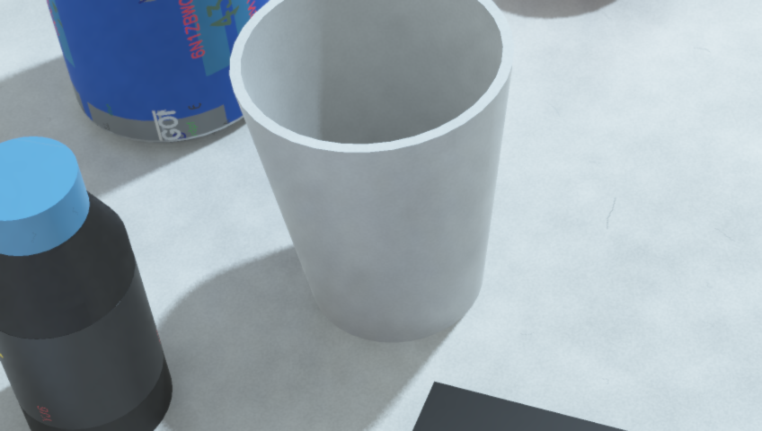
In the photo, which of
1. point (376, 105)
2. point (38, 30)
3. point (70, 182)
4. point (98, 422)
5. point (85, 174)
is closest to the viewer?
point (70, 182)

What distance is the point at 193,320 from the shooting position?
1.539 feet

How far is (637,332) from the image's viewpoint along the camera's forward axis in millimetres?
451

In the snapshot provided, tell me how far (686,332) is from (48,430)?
0.187 meters

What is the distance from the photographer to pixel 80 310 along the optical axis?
39.3 cm

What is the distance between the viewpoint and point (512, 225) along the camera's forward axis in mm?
485

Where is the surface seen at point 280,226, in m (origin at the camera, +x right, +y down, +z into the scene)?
(-0.033, 0.004, 0.493)

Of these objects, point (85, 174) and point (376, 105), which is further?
point (85, 174)

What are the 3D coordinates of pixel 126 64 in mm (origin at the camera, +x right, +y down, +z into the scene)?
(-83, -49, 495)

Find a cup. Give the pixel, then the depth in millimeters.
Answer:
[386,200], 399 millimeters

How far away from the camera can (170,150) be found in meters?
0.523

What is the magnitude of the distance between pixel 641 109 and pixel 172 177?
161 mm

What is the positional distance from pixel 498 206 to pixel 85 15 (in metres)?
0.146

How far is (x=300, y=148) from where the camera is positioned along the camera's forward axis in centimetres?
38.8

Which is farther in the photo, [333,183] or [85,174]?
[85,174]

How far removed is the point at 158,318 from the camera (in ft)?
1.544

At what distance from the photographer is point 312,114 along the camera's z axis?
0.454m

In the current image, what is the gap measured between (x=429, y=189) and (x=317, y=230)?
0.122 ft
